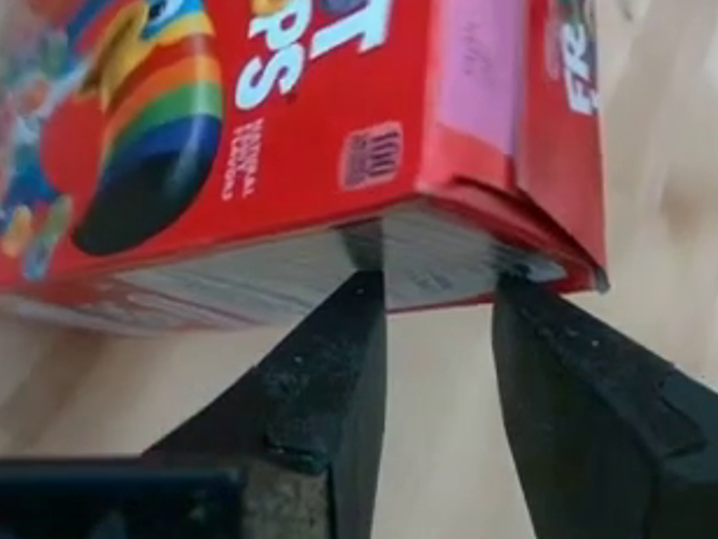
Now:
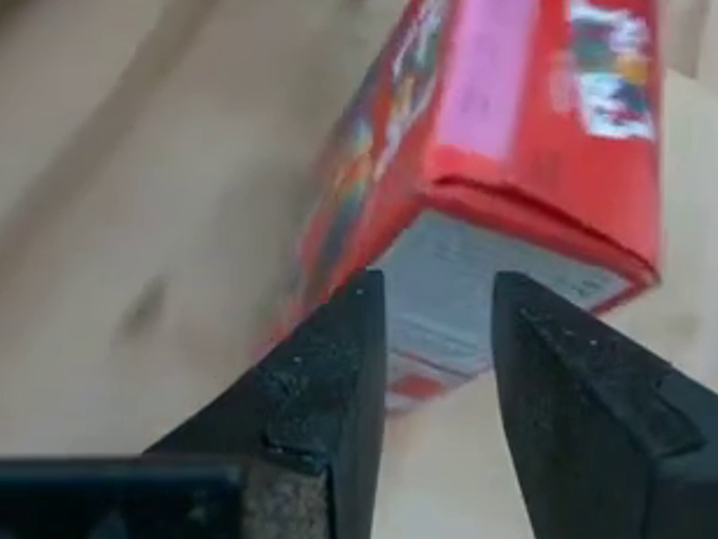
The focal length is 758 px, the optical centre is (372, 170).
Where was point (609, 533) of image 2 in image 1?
on the gripper
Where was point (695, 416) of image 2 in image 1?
on the gripper
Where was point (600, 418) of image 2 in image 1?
on the gripper
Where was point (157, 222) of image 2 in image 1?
out of view
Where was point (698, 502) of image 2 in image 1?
on the gripper
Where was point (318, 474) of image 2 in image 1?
on the gripper
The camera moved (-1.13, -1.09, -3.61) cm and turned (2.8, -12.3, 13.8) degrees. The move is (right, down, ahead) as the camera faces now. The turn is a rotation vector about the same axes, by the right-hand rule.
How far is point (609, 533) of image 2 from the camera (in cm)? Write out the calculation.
In image 1: it moves with the camera, so can't triangulate
Depth: about 6.5 cm
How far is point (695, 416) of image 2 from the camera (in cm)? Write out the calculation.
In image 1: it moves with the camera, so can't triangulate
Depth: about 6.4 cm
